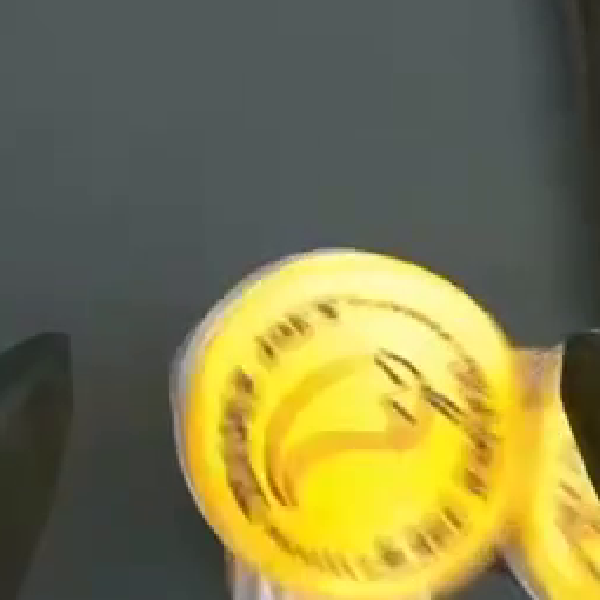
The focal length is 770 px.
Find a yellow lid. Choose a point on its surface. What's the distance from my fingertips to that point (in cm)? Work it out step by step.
Where the fingertips would meet: at (319, 365), depth: about 10.9 cm
Yellow lid: at (349, 394), depth: about 10.5 cm
Forward = object depth - fingertip depth = 10.5 - 10.9 = -0.4 cm
Right of the fingertips: about 0.4 cm
Down from the fingertips: about 0.3 cm
Straight-line distance = sqrt(forward^2 + right^2 + down^2) = sqrt((-0.4)^2 + 0.4^2 + 0.3^2) = 0.6 cm
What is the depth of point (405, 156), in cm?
22.7
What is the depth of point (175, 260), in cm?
21.4
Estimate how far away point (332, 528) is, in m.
0.10
